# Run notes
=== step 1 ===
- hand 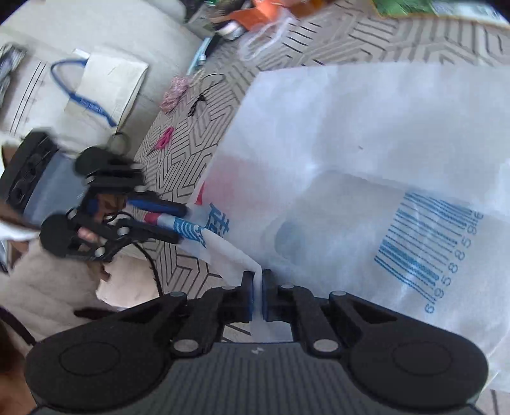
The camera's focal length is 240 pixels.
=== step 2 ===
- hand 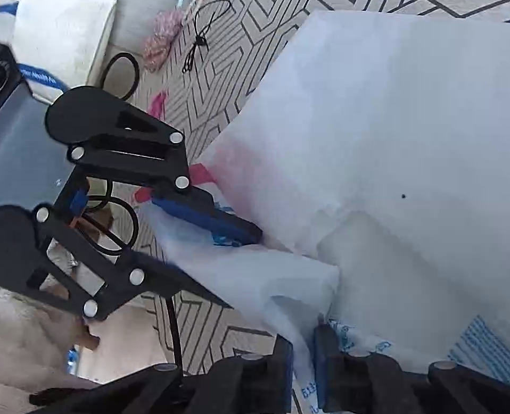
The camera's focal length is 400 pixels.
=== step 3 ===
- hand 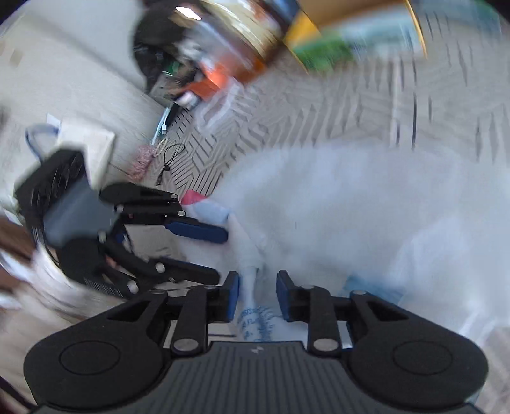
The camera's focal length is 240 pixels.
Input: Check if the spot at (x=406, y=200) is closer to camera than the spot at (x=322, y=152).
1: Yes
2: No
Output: 1: Yes
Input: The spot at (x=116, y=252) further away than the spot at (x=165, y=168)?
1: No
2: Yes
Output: 1: No
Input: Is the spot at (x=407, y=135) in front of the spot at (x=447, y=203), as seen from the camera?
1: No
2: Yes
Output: 1: No
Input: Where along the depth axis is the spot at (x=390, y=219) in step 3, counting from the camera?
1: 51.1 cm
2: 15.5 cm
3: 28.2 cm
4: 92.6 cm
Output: 2: 15.5 cm
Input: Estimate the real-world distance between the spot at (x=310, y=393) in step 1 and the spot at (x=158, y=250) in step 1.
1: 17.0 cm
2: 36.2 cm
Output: 2: 36.2 cm
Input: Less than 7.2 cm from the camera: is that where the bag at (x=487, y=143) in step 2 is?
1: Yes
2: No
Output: 2: No
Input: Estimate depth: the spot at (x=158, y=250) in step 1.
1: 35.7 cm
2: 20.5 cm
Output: 1: 35.7 cm
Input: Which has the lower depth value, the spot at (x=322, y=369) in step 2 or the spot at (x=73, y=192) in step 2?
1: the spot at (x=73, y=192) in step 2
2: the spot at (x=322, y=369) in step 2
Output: 2: the spot at (x=322, y=369) in step 2
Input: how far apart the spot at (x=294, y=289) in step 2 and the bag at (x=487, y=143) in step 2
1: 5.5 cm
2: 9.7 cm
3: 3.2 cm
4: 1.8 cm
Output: 2: 9.7 cm
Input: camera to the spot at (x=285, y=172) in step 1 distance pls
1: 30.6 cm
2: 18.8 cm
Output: 2: 18.8 cm
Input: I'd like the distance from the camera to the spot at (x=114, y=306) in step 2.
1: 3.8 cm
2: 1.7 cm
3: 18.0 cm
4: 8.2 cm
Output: 3: 18.0 cm
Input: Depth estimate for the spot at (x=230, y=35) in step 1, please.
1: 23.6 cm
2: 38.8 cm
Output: 2: 38.8 cm
